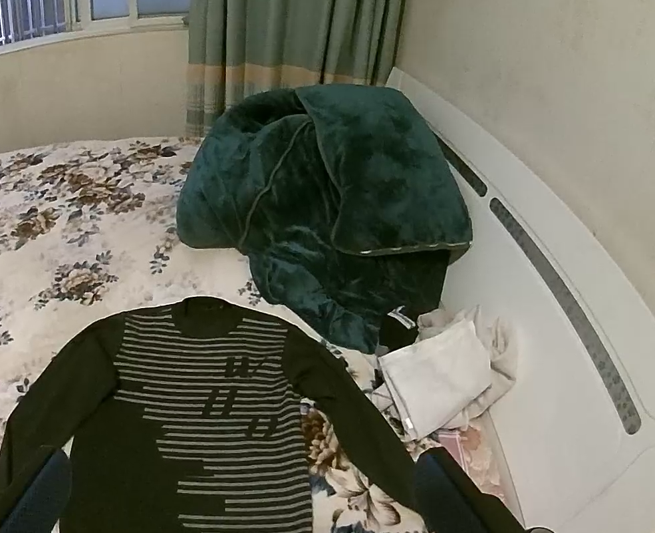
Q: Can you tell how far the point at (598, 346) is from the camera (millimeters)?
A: roughly 642 mm
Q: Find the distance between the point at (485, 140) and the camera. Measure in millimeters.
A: roughly 1063 mm
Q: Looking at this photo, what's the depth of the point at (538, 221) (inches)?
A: roughly 33.5 in
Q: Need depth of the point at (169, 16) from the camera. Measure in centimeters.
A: roughly 147.6 cm
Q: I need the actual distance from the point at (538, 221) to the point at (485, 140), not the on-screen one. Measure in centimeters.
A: roughly 32.8 cm
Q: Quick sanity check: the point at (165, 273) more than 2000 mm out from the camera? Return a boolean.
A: false
